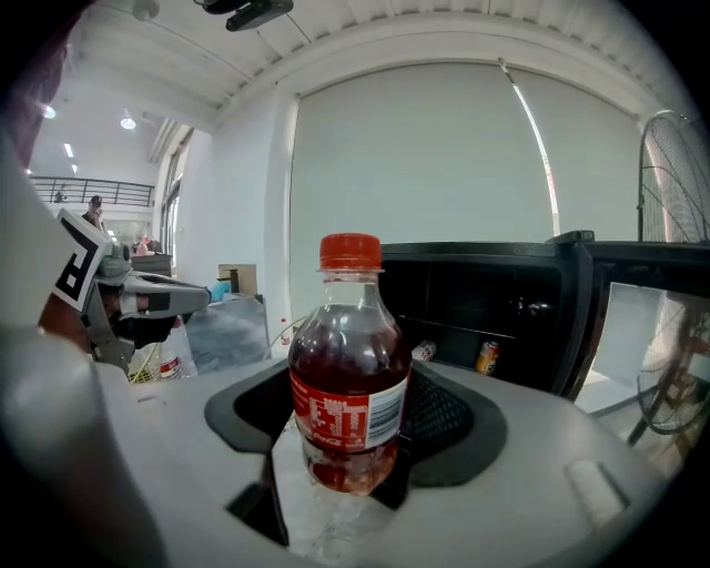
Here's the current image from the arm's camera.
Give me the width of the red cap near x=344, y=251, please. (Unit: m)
It's about 0.019 meters across.
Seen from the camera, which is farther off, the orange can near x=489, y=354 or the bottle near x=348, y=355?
The more distant is the orange can.
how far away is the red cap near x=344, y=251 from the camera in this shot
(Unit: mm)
Roughly 86 millimeters from the viewpoint.
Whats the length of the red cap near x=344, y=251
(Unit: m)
Estimated 0.034 meters.
